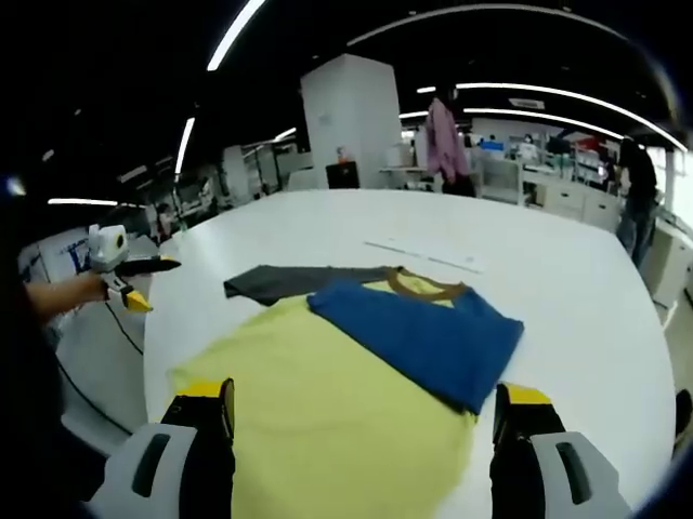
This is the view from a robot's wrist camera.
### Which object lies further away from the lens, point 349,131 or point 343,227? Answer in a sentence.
Checking point 349,131 against point 343,227, the farther from the camera turns out to be point 349,131.

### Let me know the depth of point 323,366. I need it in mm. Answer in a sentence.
As far as I can tell, point 323,366 is 253 mm from the camera.

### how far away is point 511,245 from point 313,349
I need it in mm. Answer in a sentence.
Measured point to point, point 313,349 and point 511,245 are 468 mm apart.

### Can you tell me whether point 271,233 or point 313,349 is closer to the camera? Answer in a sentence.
Of point 313,349 and point 271,233, the one nearer the lens is point 313,349.

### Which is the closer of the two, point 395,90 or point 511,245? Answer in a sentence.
Depth-wise, of point 395,90 and point 511,245, the nearer is point 511,245.

